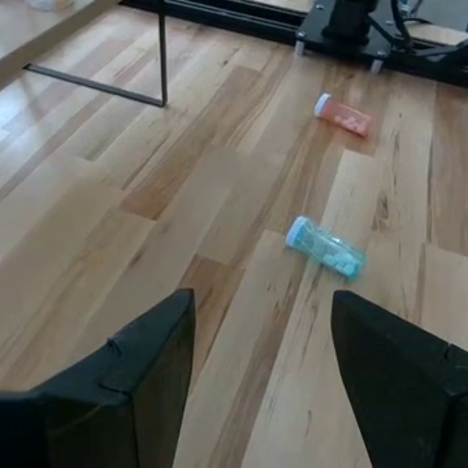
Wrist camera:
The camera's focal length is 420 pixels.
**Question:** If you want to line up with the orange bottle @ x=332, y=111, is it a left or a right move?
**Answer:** The answer is right.

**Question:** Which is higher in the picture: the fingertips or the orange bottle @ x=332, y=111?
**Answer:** The orange bottle @ x=332, y=111 is higher in the picture.

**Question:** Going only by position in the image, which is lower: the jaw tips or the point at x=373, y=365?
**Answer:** In the image, the point at x=373, y=365 appears lower than the jaw tips.

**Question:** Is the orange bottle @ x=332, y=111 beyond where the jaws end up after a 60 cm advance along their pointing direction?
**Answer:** no

